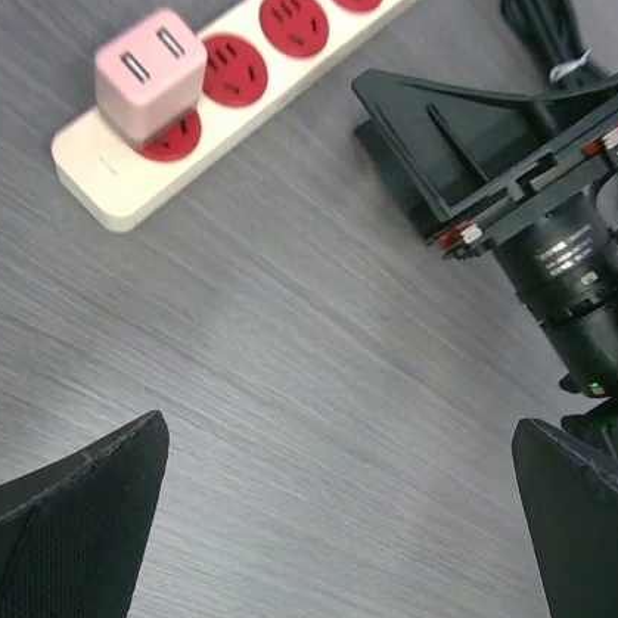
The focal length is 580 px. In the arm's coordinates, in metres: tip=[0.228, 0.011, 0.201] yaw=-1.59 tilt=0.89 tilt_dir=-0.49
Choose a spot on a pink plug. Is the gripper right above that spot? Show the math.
Pink plug: pixel (151, 71)
Going straight down, the gripper lands at: (174, 353)
Offset right in the image ≈ -0.022 m
Offset up in the image ≈ 0.120 m
Image right, in the arm's axes = (cos(yaw), sin(yaw)) = (cos(-1.59), sin(-1.59)) = (-0.019, -1.000)
Image up, in the arm's axes = (-sin(yaw), cos(yaw)) = (1.000, -0.019)
Move = offset right * image right + offset up * image up = -0.022 * (-0.019, -1.000) + 0.120 * (1.000, -0.019) = (0.120, 0.020) m
New position = tip + move = (0.228, 0.011) + (0.120, 0.020) = (0.348, 0.031) m
Length of the move = sqrt(0.120^2 + 0.020^2) = 0.122 m
Lined up (within 0.02 m)? 0.122 >= 0.02, so no
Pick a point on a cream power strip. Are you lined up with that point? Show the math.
Cream power strip: pixel (254, 84)
Going straight down, the gripper lands at: (174, 353)
Offset right in the image ≈ 0.035 m
Offset up in the image ≈ 0.136 m
Image right, in the arm's axes = (cos(yaw), sin(yaw)) = (cos(-1.59), sin(-1.59)) = (-0.019, -1.000)
Image up, in the arm's axes = (-sin(yaw), cos(yaw)) = (1.000, -0.019)
Move = offset right * image right + offset up * image up = 0.035 * (-0.019, -1.000) + 0.136 * (1.000, -0.019) = (0.135, -0.038) m
New position = tip + move = (0.228, 0.011) + (0.135, -0.038) = (0.363, -0.027) m
Length of the move = sqrt(0.135^2 + (-0.038)^2) = 0.140 m
Lined up (within 0.02 m)? 0.140 >= 0.02, so no
